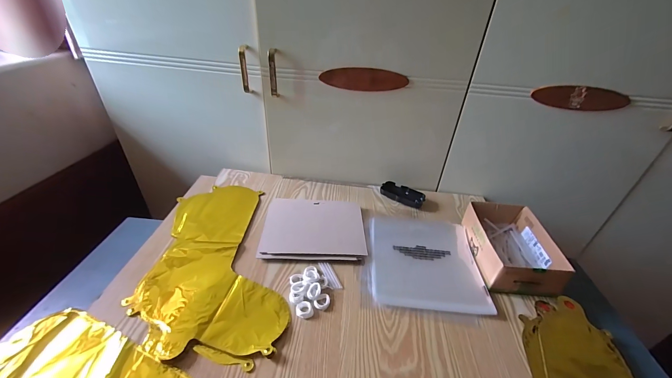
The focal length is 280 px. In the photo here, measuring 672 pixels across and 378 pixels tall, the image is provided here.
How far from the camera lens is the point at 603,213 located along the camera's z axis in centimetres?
77.3

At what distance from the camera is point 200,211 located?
0.649 metres

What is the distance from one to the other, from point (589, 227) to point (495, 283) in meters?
0.529

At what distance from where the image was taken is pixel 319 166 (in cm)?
77.5

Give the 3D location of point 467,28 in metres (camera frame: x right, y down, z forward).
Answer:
(0.277, -0.337, 0.598)

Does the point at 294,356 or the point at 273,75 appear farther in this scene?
the point at 273,75

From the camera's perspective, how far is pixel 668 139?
2.133ft

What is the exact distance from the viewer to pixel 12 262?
75.5cm

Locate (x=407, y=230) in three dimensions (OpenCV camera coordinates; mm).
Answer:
(158, 92, 625)

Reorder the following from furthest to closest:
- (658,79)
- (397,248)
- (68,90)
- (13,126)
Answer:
(68,90) → (13,126) → (658,79) → (397,248)

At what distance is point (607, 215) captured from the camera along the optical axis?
76.9cm

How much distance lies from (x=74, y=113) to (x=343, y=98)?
85.7cm

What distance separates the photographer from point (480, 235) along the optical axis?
21.98 inches

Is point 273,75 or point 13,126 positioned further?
point 13,126

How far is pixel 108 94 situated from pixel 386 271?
879 mm

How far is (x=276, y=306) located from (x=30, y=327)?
379 millimetres

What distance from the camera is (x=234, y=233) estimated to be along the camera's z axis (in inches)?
23.49

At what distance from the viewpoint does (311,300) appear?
0.478 meters

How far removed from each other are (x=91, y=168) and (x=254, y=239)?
0.706 metres

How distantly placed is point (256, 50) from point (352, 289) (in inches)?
21.84

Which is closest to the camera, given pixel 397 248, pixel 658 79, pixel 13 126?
pixel 397 248

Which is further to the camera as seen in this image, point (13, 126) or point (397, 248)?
point (13, 126)

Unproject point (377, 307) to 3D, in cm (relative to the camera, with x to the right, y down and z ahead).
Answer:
(7.0, 20.2, 48.4)
